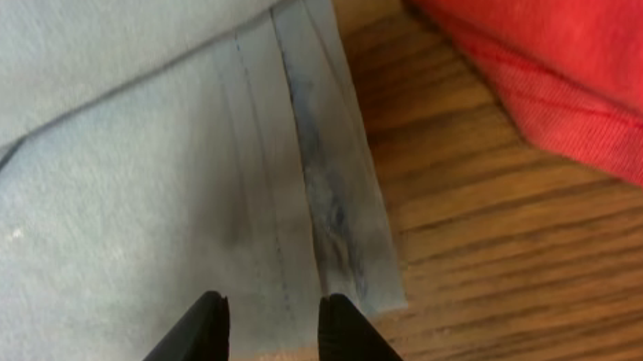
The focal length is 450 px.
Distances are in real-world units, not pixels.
measured distance pixel (201, 70) to pixel (237, 32): 0.5 in
pixel (237, 32) depth from viewpoint: 4.0 in
pixel (441, 320) rearward offset from pixel (616, 96): 1.3 in
spatial distance pixel (18, 39) to pixel (249, 47): 2.1 in
Euclidean distance pixel (186, 301) to pixel (441, 320): 2.8 in
pixel (201, 70) camera range: 4.1 in
